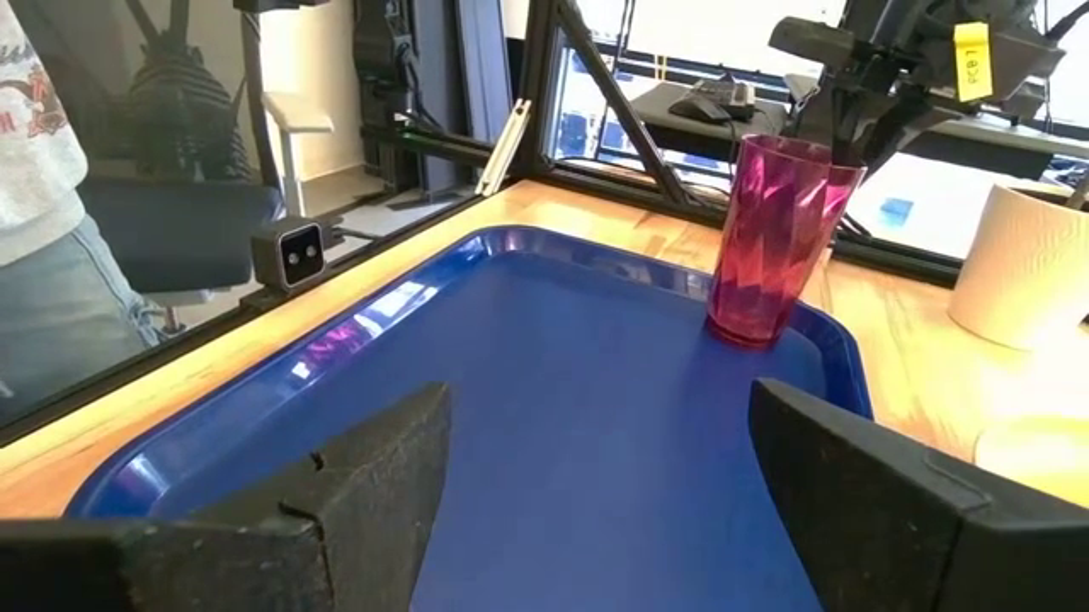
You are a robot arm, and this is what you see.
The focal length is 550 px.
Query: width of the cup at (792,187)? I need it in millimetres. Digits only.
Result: 74
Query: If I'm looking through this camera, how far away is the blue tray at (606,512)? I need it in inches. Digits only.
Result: 11.6
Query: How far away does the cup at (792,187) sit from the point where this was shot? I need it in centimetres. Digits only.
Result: 38.9
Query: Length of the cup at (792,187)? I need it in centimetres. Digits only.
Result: 16.8
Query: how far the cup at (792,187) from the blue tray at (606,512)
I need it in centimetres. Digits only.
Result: 25.7
